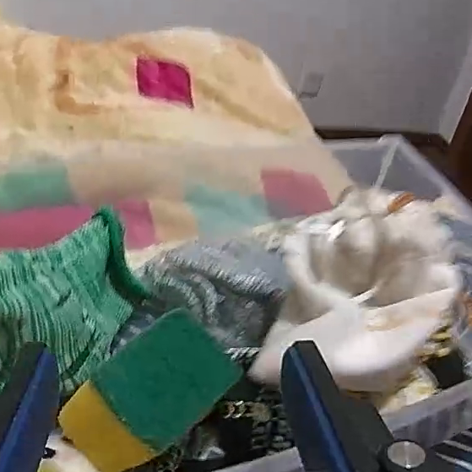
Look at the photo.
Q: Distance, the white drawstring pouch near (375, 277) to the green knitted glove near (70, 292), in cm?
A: Roughly 11.8 centimeters
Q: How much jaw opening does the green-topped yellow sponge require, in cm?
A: Roughly 3.3 centimeters
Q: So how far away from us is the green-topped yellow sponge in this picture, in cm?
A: Roughly 16.3 centimeters
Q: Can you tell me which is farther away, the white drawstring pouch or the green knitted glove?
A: The green knitted glove
